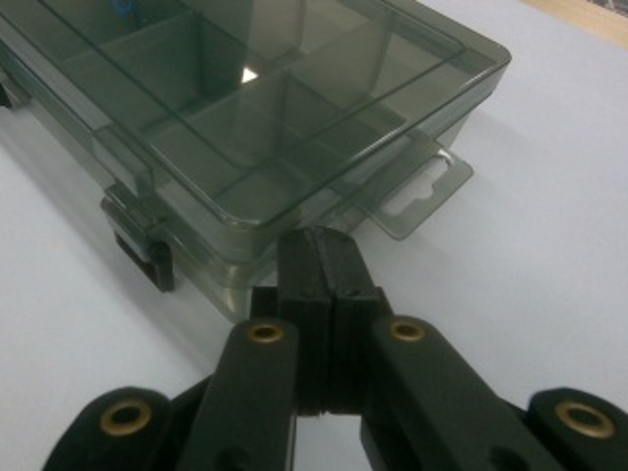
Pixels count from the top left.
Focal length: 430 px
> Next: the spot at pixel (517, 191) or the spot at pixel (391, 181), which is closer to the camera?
spot at pixel (391, 181)
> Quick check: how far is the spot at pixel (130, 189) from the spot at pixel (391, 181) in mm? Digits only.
77
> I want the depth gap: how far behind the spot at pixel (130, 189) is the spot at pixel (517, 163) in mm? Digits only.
83
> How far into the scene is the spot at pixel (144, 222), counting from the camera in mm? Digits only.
114
